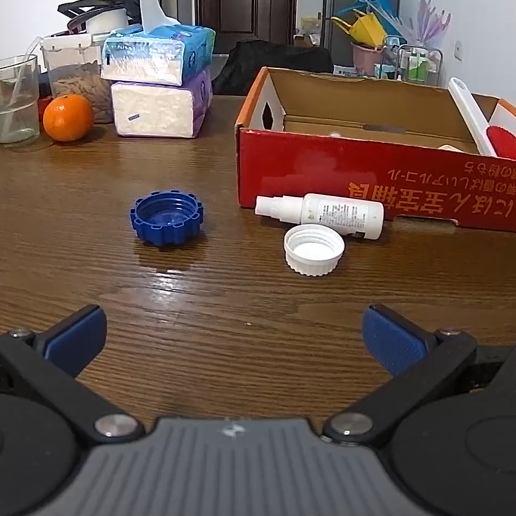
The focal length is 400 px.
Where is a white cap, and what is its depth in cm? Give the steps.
Position in the image: (313, 247)
Endpoints: (285, 250), (343, 250)
Apparent size = 343 - 285 = 58 px
Real size ≈ 4.0 cm
Depth = focal length · real size / apparent size = 400 · 4.0 / 58 = 27.6 cm
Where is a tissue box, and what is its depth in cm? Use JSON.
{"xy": [167, 55], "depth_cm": 41.6}
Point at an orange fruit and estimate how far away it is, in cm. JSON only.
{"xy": [68, 118], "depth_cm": 44.0}
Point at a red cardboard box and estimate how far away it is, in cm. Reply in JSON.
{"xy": [388, 150], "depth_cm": 28.3}
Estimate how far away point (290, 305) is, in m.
0.242
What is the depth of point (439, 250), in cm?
28.6
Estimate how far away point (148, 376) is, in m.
0.196
